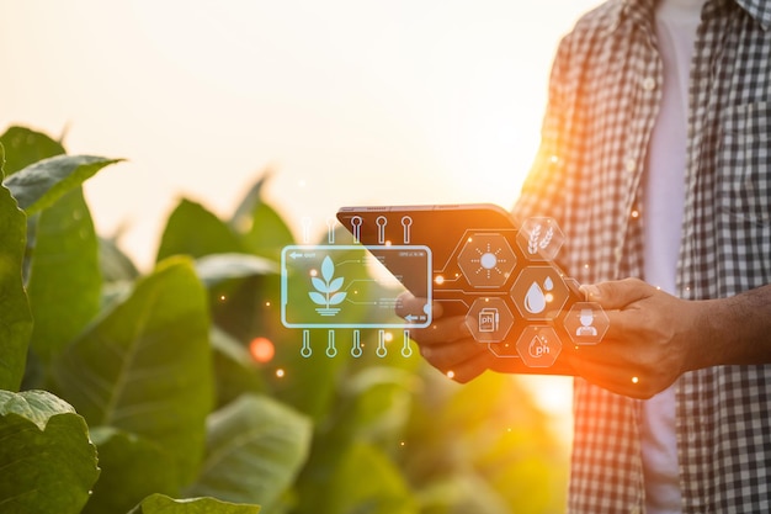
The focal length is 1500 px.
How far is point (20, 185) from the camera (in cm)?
115.6
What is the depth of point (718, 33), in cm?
150.9
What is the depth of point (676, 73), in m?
1.570
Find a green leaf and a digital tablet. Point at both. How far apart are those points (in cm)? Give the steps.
Green leaf: at (148, 364), depth ≈ 145.7 cm
Digital tablet: at (488, 277), depth ≈ 127.1 cm
Difference in the image plane ≈ 32.9 cm
Depth difference = 145.7 - 127.1 = 18.6 cm
Straight-line distance = √(difference in the image plane² + depth difference²) = √(32.9² + 18.6²) = 37.8 cm
